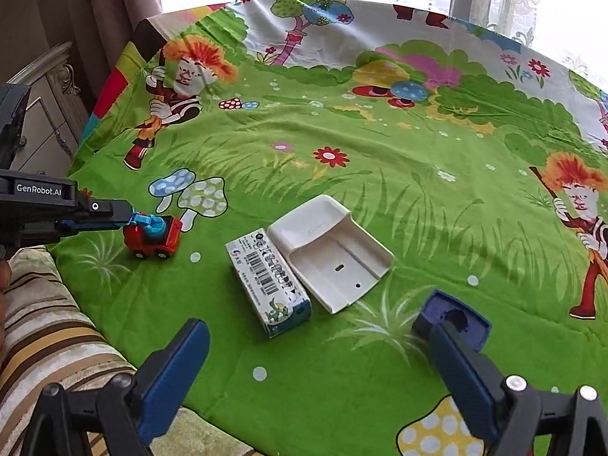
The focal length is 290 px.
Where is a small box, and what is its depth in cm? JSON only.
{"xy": [268, 278], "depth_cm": 18.9}
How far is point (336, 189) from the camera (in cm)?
27.3
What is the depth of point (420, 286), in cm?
21.0
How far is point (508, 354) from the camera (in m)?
0.17
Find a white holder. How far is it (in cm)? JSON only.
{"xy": [332, 252], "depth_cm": 22.7}
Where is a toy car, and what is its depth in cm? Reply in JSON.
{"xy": [152, 237], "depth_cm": 21.6}
